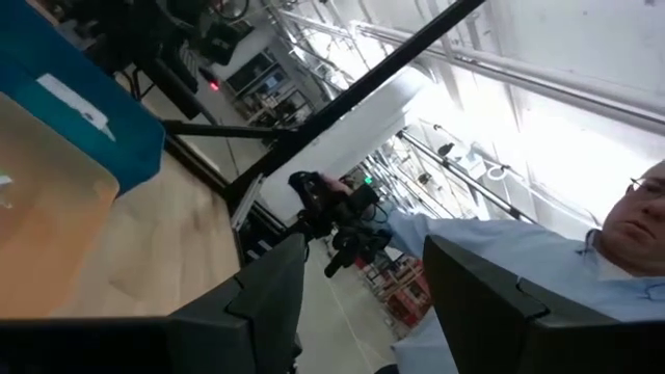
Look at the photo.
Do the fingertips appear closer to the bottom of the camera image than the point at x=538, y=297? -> no
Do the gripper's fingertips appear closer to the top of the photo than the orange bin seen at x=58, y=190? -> no
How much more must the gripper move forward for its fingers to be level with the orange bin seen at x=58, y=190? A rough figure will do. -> 6 inches
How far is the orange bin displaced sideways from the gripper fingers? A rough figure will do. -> left by 10 inches
